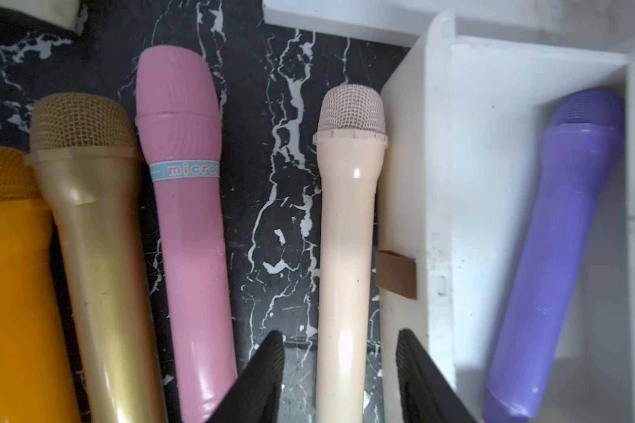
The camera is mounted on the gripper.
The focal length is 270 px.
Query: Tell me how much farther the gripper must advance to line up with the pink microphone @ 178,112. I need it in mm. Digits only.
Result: 89
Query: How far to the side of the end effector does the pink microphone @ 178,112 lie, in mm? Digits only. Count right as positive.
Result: -90
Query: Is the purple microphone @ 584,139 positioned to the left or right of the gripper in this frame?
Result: right
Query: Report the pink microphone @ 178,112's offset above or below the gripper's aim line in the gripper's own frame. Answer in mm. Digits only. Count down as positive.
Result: -58
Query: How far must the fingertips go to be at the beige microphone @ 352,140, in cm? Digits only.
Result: 10.2
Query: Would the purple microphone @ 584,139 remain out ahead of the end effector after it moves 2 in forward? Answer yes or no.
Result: yes
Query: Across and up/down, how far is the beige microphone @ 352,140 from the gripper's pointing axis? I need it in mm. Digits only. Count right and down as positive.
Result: 6, -42
